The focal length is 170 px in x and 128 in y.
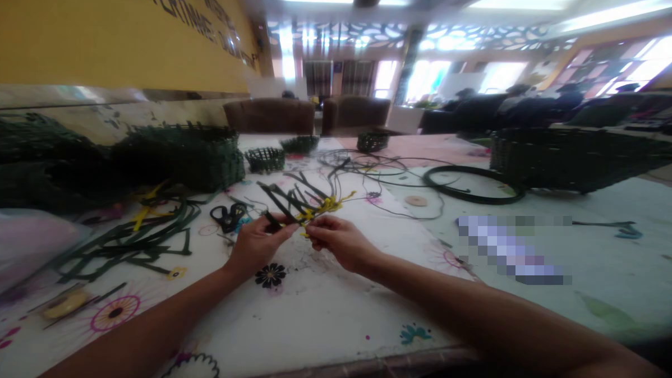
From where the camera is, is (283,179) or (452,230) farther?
(283,179)

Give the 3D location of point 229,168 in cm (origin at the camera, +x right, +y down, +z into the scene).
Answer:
(-31.5, -8.1, 48.7)

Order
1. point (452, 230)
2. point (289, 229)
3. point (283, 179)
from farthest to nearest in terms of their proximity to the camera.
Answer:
1. point (283, 179)
2. point (452, 230)
3. point (289, 229)

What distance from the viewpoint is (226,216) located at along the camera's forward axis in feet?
1.318

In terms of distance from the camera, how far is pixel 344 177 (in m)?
0.622

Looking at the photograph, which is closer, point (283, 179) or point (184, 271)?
point (184, 271)

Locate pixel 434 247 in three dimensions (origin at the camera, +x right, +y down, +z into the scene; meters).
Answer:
(0.190, 0.151, 0.362)

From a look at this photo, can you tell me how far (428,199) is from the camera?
0.528 meters

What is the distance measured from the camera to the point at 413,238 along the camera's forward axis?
1.246 feet

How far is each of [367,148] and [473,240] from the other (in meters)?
0.663

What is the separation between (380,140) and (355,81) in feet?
18.197

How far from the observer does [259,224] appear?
0.246 m

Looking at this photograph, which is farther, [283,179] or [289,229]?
[283,179]

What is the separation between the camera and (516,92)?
315.8 centimetres

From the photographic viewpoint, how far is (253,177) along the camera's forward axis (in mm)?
616

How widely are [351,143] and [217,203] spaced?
2.694ft

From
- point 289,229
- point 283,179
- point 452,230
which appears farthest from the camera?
point 283,179

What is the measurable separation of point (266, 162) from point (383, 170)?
465mm

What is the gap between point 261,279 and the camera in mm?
274

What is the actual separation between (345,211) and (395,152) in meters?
0.642

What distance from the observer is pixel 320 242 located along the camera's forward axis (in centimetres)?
28.0

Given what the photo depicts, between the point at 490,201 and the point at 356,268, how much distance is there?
50.8 cm

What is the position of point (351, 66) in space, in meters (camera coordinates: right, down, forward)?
(0.370, -4.113, 4.520)
